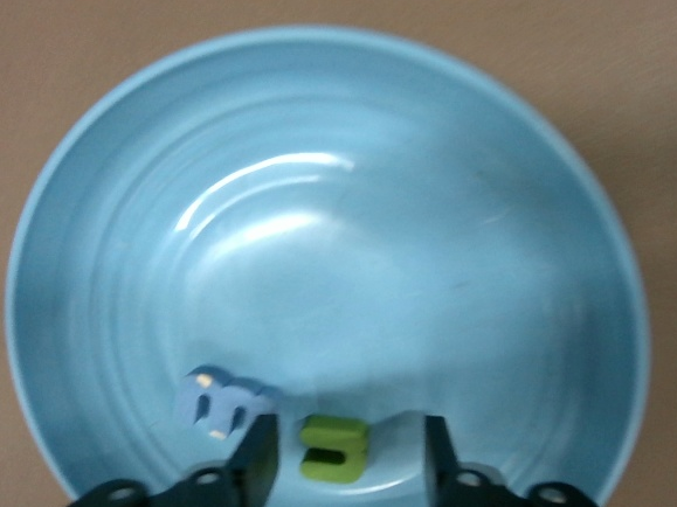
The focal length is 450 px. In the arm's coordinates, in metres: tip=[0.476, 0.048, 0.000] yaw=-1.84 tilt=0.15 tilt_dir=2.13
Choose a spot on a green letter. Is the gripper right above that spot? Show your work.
Green letter: pixel (336, 448)
Where the gripper would land: (349, 455)
Gap right in the picture ≈ -0.004 m
Gap up in the picture ≈ 0.006 m
Picture right, in the arm's axes = (cos(yaw), sin(yaw)) = (cos(-1.84), sin(-1.84)) = (-0.266, -0.964)
Picture up, in the arm's axes = (-sin(yaw), cos(yaw)) = (0.964, -0.266)
Move = gap right · picture right + gap up · picture up = -0.004 · (-0.266, -0.964) + 0.006 · (0.964, -0.266) = (0.007, 0.002) m
Goal = tip + move = (0.476, 0.048) + (0.007, 0.002) = (0.483, 0.050) m
Distance to move = √(0.007² + 0.002²) = 0.007 m
Lined up (within 0.02 m)? 0.007 < 0.02, so yes
